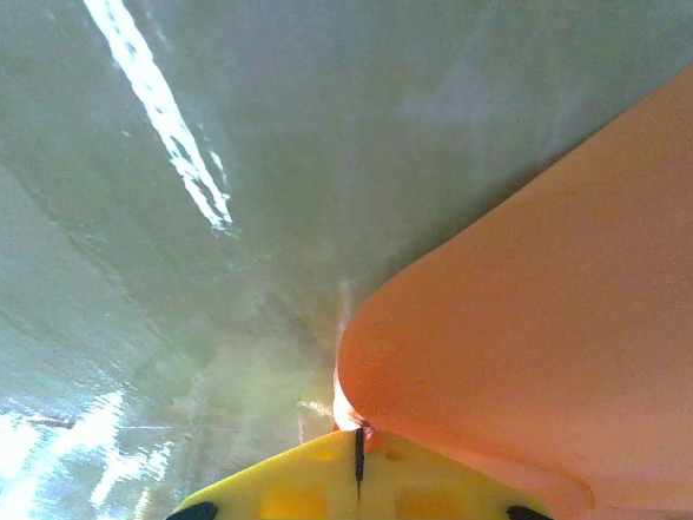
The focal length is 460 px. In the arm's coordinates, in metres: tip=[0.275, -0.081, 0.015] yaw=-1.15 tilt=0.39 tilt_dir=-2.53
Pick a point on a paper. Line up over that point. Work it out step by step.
Paper: pixel (567, 330)
Spot straight below the gripper: (359, 418)
Error right in the picture ~ 0.034 m
Error up in the picture ~ 0.030 m
Picture right, in the arm's axes = (cos(yaw), sin(yaw)) = (cos(-1.15), sin(-1.15)) = (0.408, -0.913)
Picture up, in the arm's axes = (-sin(yaw), cos(yaw)) = (0.913, 0.408)
Move = error right * picture right + error up * picture up = 0.034 * (0.408, -0.913) + 0.030 * (0.913, 0.408) = (0.041, -0.019) m
Target = tip + move = (0.275, -0.081) + (0.041, -0.019) = (0.316, -0.100) m
Length of the move = sqrt(0.041**2 + (-0.019)**2) = 0.045 m
Lined up before moving (within 0.02 m)? 0.045 >= 0.02, so no
